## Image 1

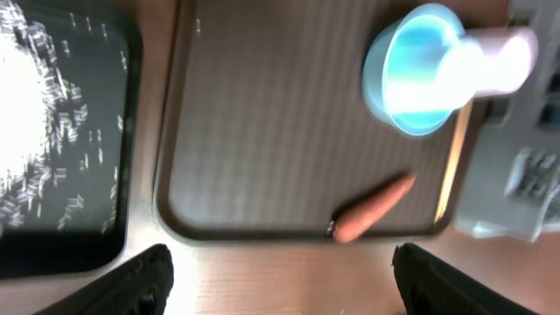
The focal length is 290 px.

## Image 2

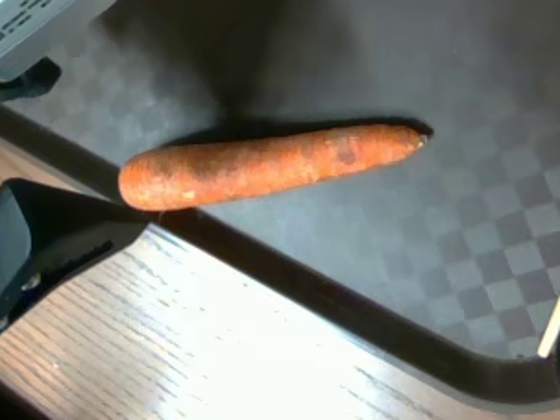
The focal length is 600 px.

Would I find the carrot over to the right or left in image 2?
left
